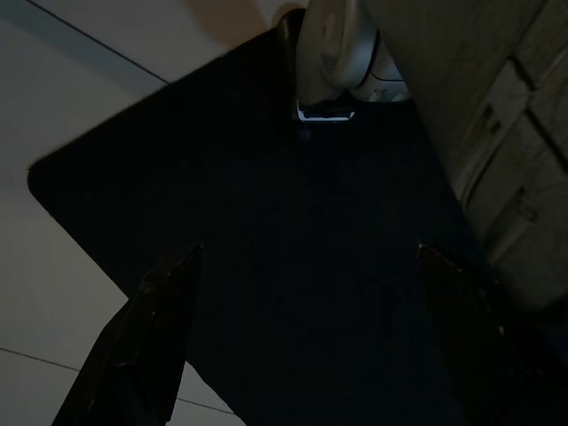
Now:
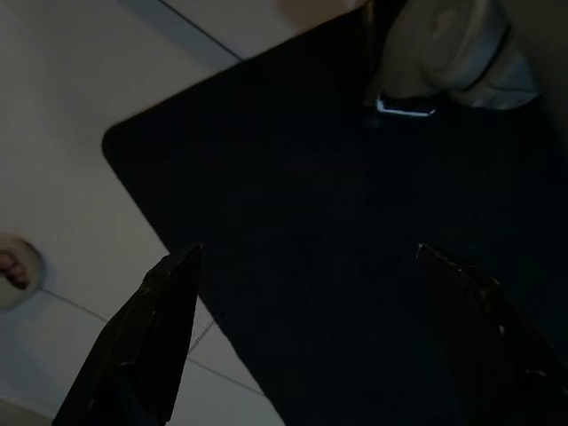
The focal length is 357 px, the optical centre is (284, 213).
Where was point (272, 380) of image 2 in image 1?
[239, 397]
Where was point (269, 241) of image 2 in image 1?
[218, 261]
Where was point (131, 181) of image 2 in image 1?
[66, 216]
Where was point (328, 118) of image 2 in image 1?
[263, 134]
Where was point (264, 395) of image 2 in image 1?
[232, 413]
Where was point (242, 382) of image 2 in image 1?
[209, 404]
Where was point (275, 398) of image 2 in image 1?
[245, 415]
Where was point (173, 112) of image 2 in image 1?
[102, 141]
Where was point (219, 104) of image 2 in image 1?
[150, 129]
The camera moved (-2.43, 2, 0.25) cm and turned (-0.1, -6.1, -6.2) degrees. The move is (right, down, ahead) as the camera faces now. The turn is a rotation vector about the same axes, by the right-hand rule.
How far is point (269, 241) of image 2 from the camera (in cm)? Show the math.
In image 1: (218, 261)
Lens distortion: small
With the camera's turn undone = (218, 261) rotated by (0.1, 6.1, 6.2) degrees = (252, 254)
Parallax in x = 252 - 269 = -17 px
Pixels from centre = 252 - 284 = -32 px
Depth = (focal length · move right - pixels from centre · move ahead) / parallax = (357 · (-2.43) - (-32) · 0.25) / (-17) = (-867.51 - (-8)) / (-17) = -859.51 / (-17) = 50.6 cm
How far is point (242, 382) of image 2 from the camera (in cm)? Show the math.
In image 1: (209, 404)
Lens distortion: small
With the camera's turn undone = (209, 404) rotated by (0.1, 6.1, 6.2) degrees = (228, 393)
Parallax in x = 228 - 242 = -14 px
Pixels from centre = 228 - 284 = -56 px
Depth = (focal length · move right - pixels from centre · move ahead) / parallax = (357 · (-2.43) - (-56) · 0.25) / (-14) = (-867.51 - (-14)) / (-14) = -853.51 / (-14) = 61.0 cm
